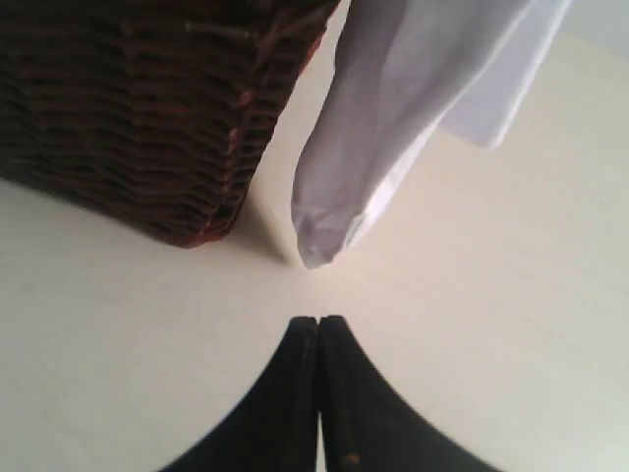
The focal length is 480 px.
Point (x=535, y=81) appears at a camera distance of 47.9cm.
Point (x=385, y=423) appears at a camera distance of 7.4cm.
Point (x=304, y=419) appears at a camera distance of 7.5cm.
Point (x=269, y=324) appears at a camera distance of 30.4cm.
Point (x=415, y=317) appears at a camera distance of 33.2cm.
